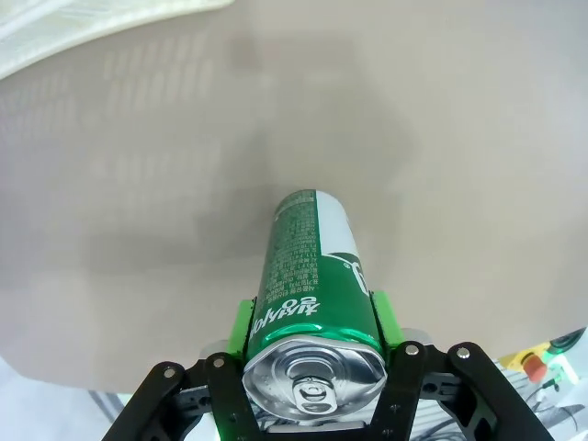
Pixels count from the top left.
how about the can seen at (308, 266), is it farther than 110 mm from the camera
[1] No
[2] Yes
[2]
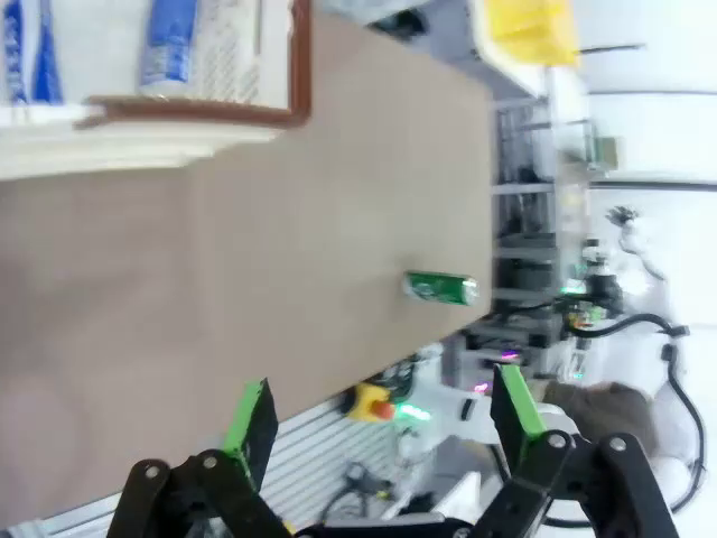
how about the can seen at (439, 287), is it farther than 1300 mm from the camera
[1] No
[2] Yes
[1]
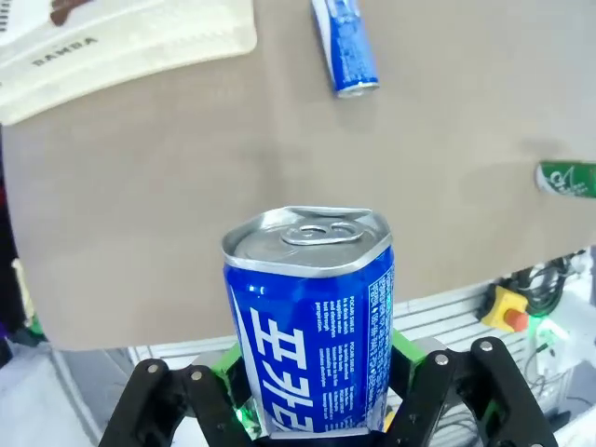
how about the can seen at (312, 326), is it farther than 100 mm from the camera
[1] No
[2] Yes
[1]
